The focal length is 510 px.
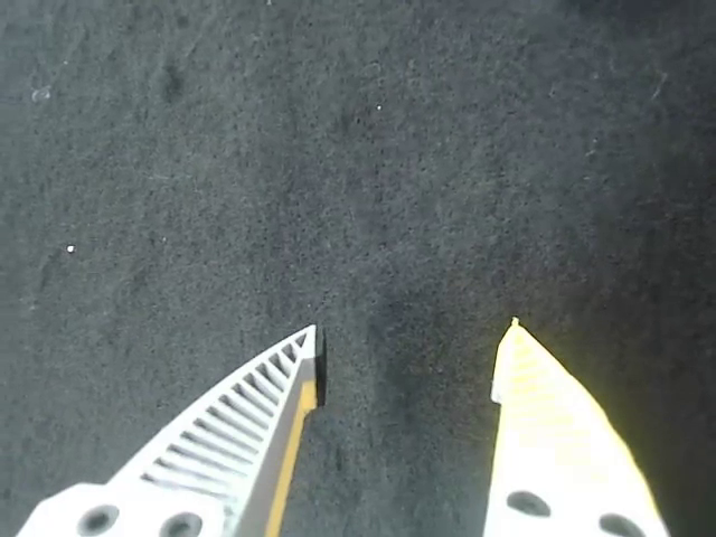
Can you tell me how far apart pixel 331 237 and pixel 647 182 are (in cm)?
8.1

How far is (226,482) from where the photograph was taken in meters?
0.079

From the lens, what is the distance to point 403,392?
5.51 inches

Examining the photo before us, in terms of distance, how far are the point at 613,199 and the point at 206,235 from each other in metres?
0.113

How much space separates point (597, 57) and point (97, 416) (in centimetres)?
18.0

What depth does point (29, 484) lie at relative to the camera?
0.174 metres

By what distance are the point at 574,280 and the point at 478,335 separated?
0.090 feet

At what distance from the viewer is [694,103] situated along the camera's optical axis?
12.1 centimetres

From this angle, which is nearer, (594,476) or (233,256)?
(594,476)

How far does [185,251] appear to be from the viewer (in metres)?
0.157

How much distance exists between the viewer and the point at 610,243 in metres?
0.126

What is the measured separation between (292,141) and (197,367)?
74 millimetres

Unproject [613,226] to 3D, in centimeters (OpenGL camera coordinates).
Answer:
(6.6, 0.9, -12.6)

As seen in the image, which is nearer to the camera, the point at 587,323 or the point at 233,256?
the point at 587,323

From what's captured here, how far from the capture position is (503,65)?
0.435 ft

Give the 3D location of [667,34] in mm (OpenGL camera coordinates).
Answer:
(78, 55, -123)

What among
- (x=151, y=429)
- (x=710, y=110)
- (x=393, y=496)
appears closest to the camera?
(x=710, y=110)

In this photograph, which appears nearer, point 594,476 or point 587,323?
point 594,476

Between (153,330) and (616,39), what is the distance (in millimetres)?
152

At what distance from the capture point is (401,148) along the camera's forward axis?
140mm

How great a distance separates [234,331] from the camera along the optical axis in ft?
0.502

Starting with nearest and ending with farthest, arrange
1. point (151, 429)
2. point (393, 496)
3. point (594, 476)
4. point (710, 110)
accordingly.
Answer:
point (594, 476) → point (710, 110) → point (393, 496) → point (151, 429)

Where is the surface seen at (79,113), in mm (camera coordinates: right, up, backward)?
(-87, 48, -167)
